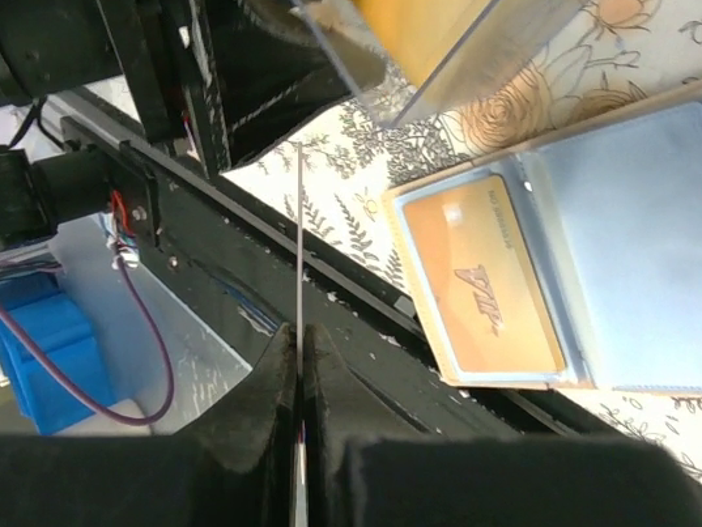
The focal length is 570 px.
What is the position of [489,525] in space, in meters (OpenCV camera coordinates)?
(0.008, 0.014, 0.032)

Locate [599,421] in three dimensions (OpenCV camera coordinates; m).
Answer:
(0.107, 0.068, 0.252)

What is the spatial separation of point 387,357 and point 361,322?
0.083ft

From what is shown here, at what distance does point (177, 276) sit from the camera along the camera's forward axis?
505 mm

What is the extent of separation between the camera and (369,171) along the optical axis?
291mm

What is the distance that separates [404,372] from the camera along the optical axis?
0.324 meters

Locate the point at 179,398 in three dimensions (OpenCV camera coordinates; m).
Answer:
(-0.193, 0.151, 0.619)

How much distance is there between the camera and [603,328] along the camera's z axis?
8.98 inches

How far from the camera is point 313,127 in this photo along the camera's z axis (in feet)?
1.018

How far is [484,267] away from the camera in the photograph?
0.249m

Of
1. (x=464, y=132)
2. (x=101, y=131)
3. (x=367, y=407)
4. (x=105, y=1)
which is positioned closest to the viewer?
(x=367, y=407)

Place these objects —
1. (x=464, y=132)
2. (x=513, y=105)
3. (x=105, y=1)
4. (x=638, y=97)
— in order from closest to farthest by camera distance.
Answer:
(x=105, y=1)
(x=638, y=97)
(x=513, y=105)
(x=464, y=132)

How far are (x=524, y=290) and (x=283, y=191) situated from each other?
0.169 meters

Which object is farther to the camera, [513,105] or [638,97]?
[513,105]

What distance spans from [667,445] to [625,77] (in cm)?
13.9

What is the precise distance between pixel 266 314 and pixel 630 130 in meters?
0.283

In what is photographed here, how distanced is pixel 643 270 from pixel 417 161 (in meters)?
0.105

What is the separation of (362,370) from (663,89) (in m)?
0.226

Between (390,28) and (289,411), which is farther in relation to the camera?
(390,28)

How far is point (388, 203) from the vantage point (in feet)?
0.918

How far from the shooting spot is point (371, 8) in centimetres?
20.3

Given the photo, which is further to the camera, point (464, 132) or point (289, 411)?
point (464, 132)

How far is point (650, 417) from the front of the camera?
22.7 centimetres
